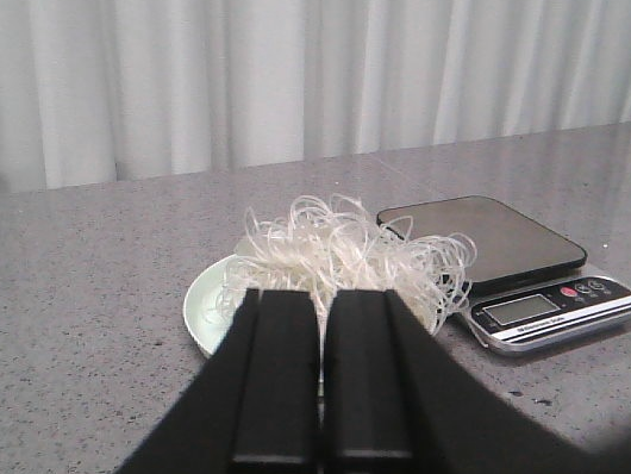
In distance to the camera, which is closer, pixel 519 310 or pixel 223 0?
pixel 519 310

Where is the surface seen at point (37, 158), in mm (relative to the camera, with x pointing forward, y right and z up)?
(683, -322, 91)

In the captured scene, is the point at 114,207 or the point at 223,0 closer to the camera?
the point at 114,207

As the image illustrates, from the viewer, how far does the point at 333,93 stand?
81.1 cm

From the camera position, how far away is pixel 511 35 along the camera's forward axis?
2.888 feet

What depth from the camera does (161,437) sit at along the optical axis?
7.2 centimetres

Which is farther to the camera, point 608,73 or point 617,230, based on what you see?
point 608,73

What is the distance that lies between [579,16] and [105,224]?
2.581 ft

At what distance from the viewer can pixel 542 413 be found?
1.201 feet

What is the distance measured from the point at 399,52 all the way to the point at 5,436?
0.68 metres

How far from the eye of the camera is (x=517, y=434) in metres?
0.07

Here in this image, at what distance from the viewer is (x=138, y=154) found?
0.73 meters

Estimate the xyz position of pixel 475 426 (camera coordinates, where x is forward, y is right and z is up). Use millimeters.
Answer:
(72, 19, -23)

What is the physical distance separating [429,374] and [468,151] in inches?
32.02

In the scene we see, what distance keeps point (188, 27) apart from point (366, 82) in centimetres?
25.8

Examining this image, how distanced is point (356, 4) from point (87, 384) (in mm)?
585

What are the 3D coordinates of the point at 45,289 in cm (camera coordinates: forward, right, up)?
(48.1, -21.7, -4.2)

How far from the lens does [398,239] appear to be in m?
0.43

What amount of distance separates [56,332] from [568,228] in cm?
49.4

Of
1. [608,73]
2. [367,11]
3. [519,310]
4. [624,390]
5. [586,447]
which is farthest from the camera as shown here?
[608,73]

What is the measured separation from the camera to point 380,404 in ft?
0.28

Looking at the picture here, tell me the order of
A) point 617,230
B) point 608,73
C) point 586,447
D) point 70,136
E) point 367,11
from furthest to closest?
point 608,73
point 367,11
point 70,136
point 617,230
point 586,447

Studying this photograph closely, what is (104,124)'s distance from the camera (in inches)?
27.05
